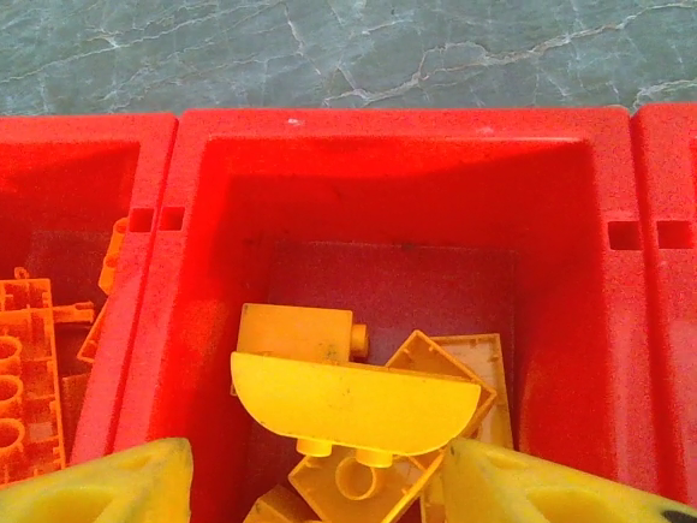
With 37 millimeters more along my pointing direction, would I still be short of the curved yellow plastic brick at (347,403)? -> No
